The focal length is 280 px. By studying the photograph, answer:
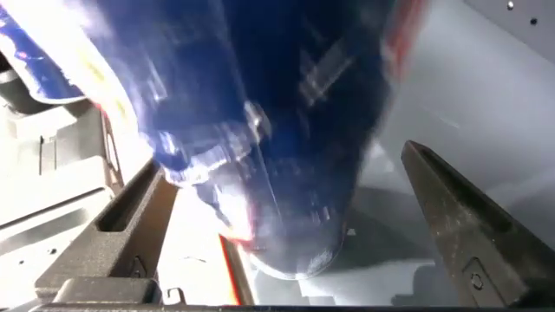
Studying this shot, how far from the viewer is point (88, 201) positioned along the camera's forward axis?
35.3cm

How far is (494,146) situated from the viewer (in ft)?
0.69

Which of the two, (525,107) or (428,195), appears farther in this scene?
(525,107)

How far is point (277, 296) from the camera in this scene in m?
0.17

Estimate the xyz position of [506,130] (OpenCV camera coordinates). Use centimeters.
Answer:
(17.7, -2.0, 21.5)

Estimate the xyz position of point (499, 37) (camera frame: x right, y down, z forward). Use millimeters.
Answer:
(210, -112, 265)

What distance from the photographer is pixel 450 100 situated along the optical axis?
23.4cm

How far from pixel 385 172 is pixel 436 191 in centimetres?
11.5

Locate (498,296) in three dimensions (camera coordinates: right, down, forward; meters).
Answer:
(0.056, 0.036, 0.071)

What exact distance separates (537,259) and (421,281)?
0.384 feet

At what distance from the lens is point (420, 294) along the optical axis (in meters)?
0.17

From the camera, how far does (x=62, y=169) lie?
369mm

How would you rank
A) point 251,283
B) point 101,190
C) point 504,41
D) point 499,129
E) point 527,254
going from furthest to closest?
point 101,190 > point 504,41 > point 499,129 > point 251,283 > point 527,254

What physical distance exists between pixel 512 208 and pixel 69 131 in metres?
0.51

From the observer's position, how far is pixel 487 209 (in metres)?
0.08

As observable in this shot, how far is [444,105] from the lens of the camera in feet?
0.76

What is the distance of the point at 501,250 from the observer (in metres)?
0.07

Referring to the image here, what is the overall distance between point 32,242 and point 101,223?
36.4cm

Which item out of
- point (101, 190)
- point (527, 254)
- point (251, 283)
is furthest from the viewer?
point (101, 190)

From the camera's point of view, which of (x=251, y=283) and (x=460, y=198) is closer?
(x=460, y=198)

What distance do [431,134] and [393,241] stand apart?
9.3cm

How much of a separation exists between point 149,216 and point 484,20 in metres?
0.35

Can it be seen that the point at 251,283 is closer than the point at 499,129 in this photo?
Yes
